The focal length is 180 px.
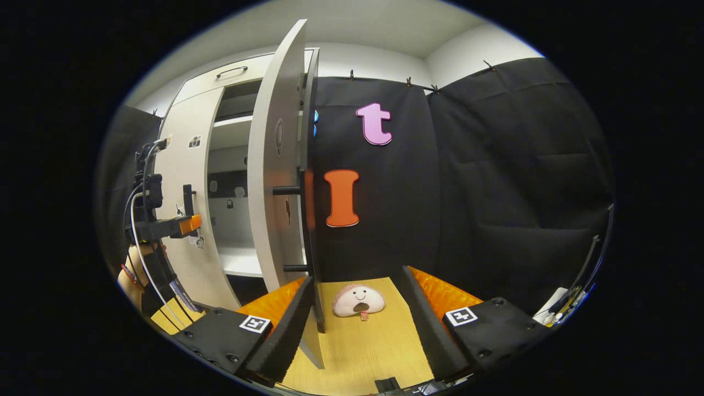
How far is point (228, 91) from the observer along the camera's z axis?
0.319m

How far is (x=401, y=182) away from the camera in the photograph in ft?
2.861

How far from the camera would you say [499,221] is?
0.610 m

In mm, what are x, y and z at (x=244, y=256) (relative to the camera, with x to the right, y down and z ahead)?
(-350, 199, 466)

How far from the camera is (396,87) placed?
840 millimetres

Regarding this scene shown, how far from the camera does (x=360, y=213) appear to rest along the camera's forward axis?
86.9cm

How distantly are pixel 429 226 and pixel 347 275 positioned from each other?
54.3cm

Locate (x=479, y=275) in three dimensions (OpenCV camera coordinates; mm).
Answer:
(668, 441, 677)

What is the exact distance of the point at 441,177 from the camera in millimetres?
917

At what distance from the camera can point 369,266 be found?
0.895 metres

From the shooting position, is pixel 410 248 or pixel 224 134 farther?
pixel 410 248

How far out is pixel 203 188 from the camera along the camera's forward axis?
0.306 metres

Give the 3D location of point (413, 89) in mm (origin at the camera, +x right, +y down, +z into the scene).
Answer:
(387, -816, 855)

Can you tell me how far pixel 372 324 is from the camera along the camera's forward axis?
0.512 meters

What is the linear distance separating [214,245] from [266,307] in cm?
39.0

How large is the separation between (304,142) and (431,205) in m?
0.778

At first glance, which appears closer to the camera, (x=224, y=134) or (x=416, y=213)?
(x=224, y=134)

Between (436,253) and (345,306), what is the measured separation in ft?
2.178

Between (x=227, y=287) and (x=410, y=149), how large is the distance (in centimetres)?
102.5

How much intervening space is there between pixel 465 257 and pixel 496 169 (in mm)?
545

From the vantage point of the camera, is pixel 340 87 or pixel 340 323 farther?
pixel 340 87
